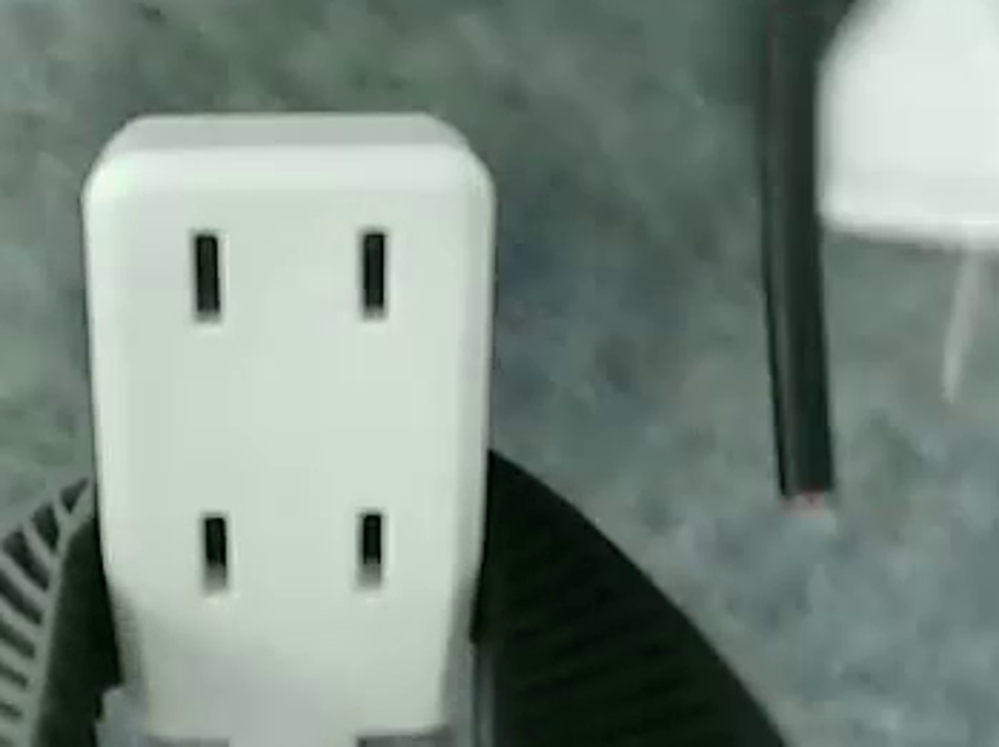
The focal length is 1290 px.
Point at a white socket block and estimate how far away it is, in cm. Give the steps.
Location: (284, 267)
Endpoints: (98, 446), (485, 446)
Apparent span = 485 - 98 = 387 px
Real span ≈ 3.0 cm
Distance from the camera = focal length × real span / apparent span = 1290 × 3.0 / 387 = 10.0 cm
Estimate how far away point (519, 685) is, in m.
0.091
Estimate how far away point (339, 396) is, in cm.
9.8
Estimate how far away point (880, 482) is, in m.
0.142
